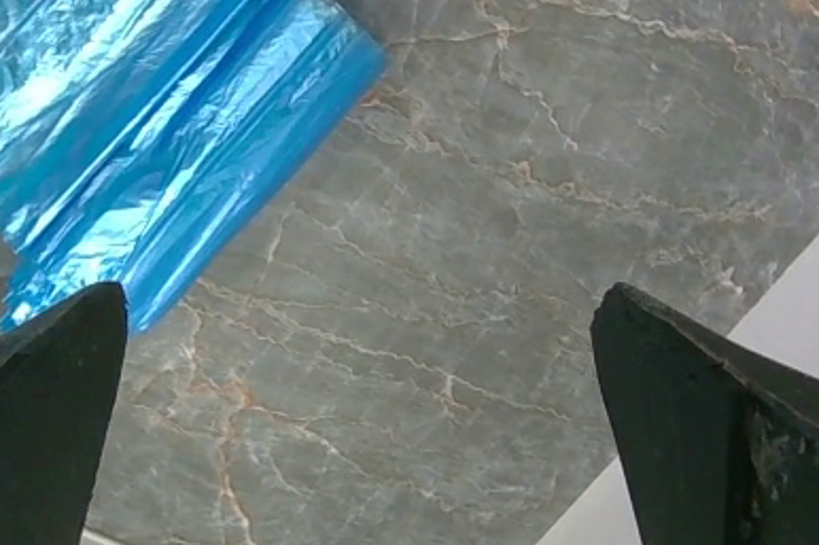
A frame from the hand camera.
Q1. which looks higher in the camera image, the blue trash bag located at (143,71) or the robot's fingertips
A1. The blue trash bag located at (143,71)

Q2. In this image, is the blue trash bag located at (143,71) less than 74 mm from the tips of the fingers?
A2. No

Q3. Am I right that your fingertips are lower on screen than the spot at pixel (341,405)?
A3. No

